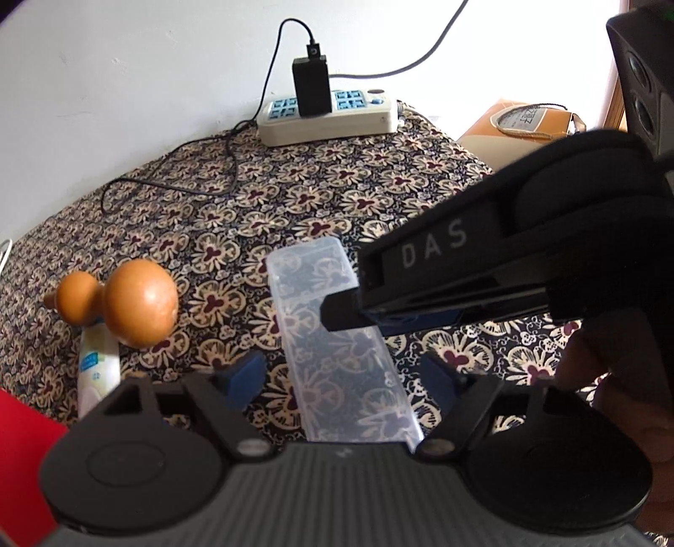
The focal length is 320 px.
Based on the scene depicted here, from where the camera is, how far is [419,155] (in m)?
0.312

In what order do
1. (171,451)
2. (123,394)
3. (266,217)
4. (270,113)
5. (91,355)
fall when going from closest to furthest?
1. (171,451)
2. (123,394)
3. (91,355)
4. (266,217)
5. (270,113)

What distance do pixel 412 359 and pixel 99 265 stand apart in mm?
298

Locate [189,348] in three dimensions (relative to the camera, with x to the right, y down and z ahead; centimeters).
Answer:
(-10.3, 4.5, 18.2)

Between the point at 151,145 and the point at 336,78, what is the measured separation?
0.973 feet

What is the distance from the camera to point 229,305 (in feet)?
0.663

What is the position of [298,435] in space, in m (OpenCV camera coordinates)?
(-0.025, 0.081, 0.147)

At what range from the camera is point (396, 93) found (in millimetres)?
459

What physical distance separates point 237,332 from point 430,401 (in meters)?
0.123

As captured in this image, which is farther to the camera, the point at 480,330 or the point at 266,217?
the point at 266,217

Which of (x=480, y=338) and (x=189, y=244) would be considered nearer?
(x=480, y=338)

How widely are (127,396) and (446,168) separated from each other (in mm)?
316

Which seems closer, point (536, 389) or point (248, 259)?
point (536, 389)

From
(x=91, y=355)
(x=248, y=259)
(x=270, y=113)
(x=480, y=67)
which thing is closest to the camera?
(x=91, y=355)

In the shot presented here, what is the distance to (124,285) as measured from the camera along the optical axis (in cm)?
14.9

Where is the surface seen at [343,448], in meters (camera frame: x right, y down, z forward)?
(-0.001, 0.037, 0.061)

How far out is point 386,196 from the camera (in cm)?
26.5

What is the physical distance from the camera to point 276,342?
0.184 meters

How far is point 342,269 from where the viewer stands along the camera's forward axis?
0.166m

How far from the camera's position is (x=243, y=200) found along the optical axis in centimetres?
28.0

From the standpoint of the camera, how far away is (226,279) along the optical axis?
0.217 m

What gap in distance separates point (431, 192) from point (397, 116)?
145 millimetres

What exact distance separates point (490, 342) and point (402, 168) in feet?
0.639
